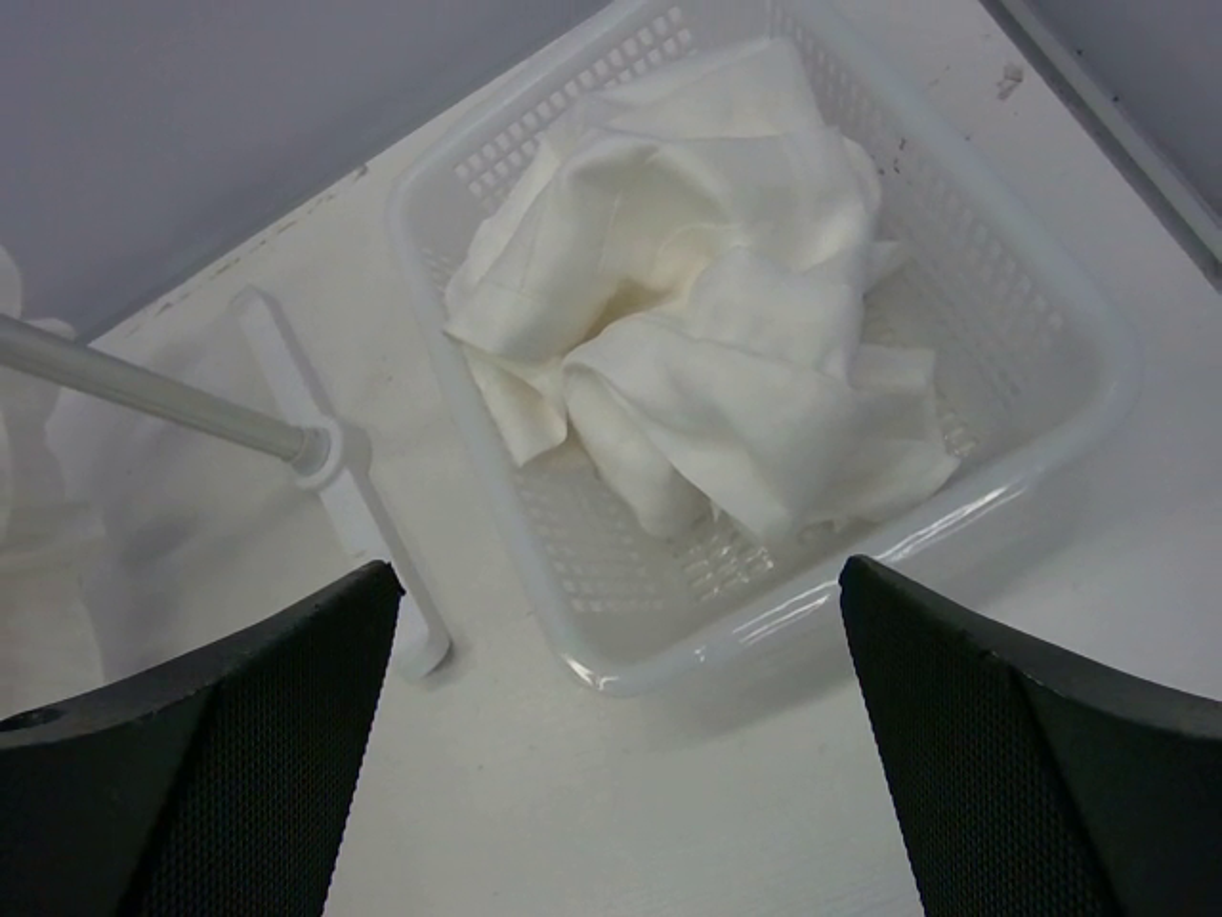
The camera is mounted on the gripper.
### To land on the basket at (638, 610), should the white cloth at (655, 297) move up or down on screen?
Down

### Would a 30 cm gap between the fingers be too small for the white cloth at (655, 297)?
No

